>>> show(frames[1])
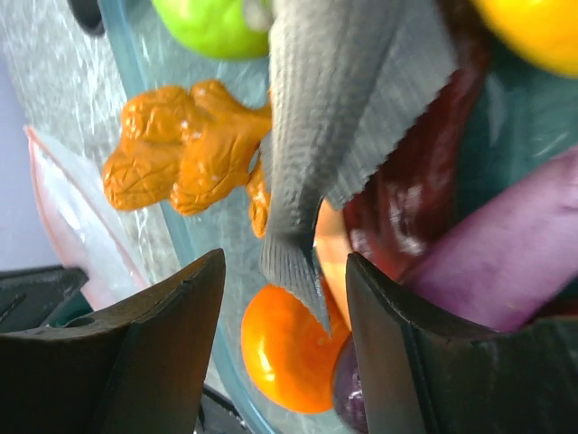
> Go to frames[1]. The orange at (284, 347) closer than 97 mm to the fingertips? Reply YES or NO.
YES
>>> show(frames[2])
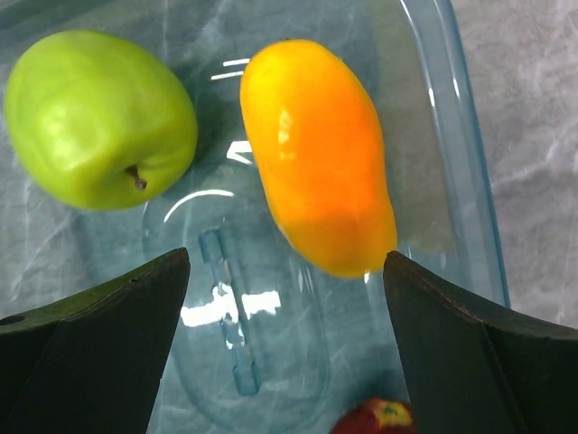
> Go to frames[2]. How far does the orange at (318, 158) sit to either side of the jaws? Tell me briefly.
Best guess: 14 mm right.
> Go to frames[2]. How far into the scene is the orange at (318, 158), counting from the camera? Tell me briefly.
It's roughly 149 mm from the lens.
